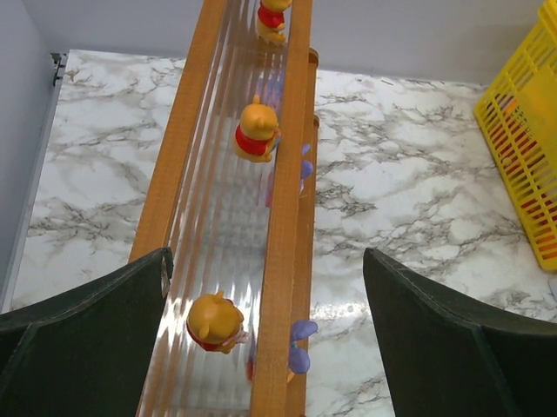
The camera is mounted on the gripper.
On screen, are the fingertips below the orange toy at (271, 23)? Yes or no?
yes
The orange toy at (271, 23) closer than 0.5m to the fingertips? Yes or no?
yes
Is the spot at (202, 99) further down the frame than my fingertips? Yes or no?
no
